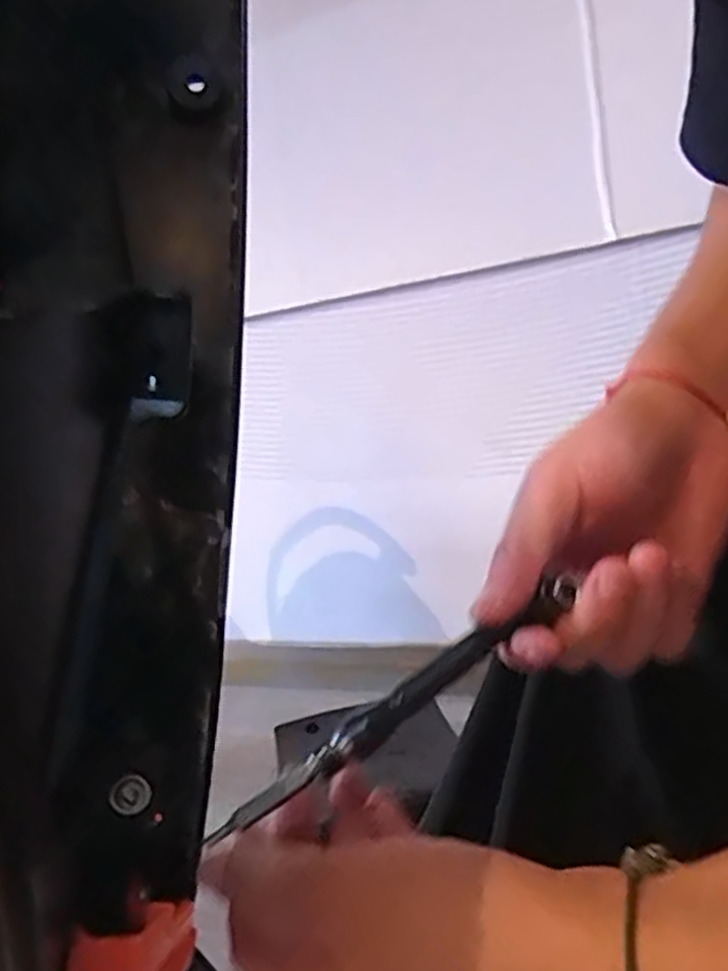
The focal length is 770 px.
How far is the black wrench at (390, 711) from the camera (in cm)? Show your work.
Edge pixels: (204, 849), (577, 580)
True size across the line of sight ≈ 15.6 cm
Apparent size = √((577 − 204)² + (849 − 580)²) = 460 px
Depth = focal length × true size ÷ apparent size = 770 × 15.6 ÷ 460 = 26.1 cm
